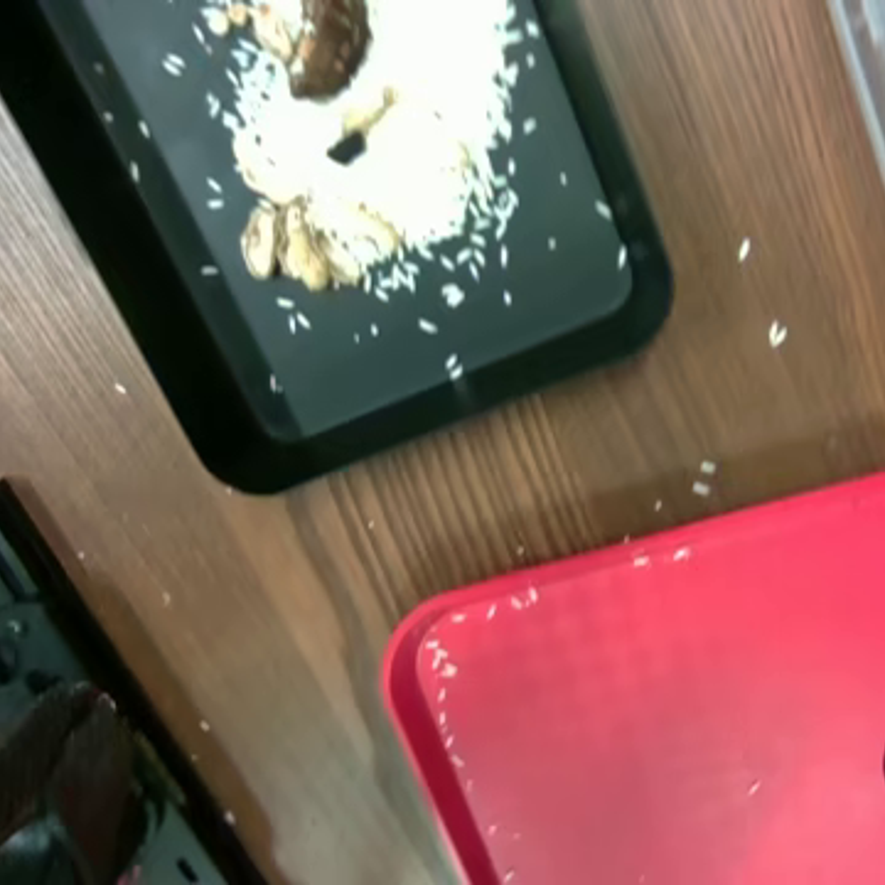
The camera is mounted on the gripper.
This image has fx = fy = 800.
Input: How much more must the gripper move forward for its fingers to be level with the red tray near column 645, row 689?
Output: Roughly 20.9 cm.
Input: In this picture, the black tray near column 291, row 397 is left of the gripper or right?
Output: Left.
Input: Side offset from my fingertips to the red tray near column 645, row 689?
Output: Right by 6.3 cm.
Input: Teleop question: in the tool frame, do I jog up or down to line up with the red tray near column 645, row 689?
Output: Down.
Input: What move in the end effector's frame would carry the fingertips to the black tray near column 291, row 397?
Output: Left by 9.0 cm, down by 5.7 cm, forward by 23.7 cm.
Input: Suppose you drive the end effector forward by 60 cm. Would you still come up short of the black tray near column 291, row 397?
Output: No.
